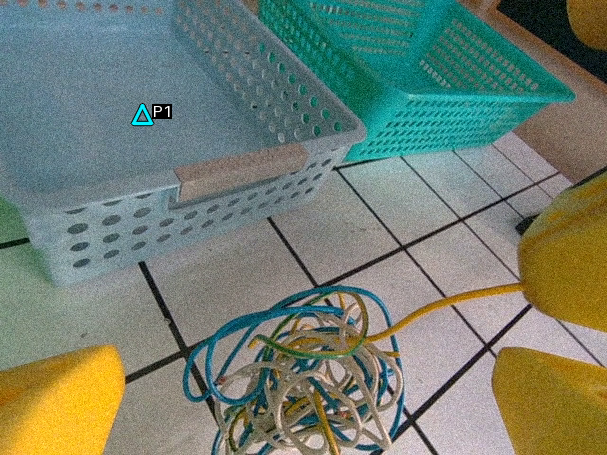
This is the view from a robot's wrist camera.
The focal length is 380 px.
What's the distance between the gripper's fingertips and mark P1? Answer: Around 0.285 m to mark P1.
